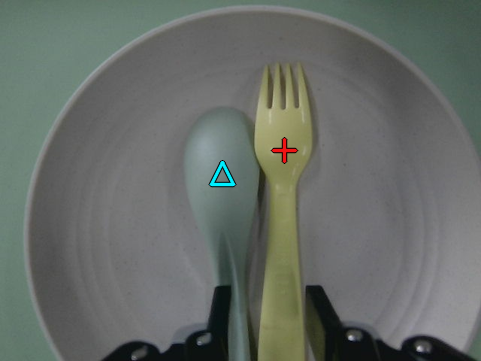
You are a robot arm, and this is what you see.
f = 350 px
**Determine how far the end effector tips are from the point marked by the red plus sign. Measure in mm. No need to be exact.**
72 millimetres.

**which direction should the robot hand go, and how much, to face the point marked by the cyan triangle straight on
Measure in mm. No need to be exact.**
Correction is 21 millimetres to the left and 62 millimetres up.

